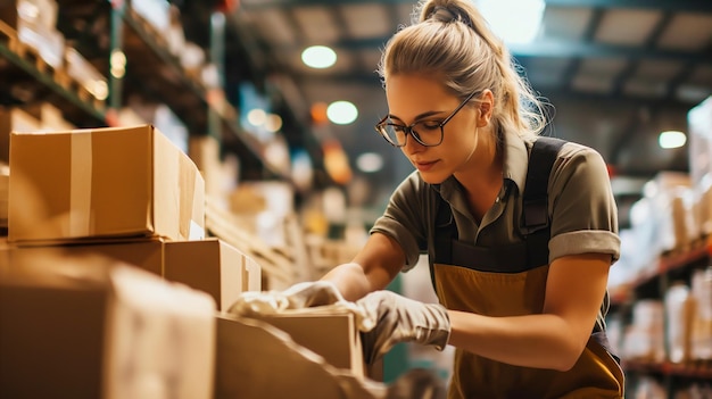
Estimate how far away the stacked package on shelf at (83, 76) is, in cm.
387.5
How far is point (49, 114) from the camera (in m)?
3.447
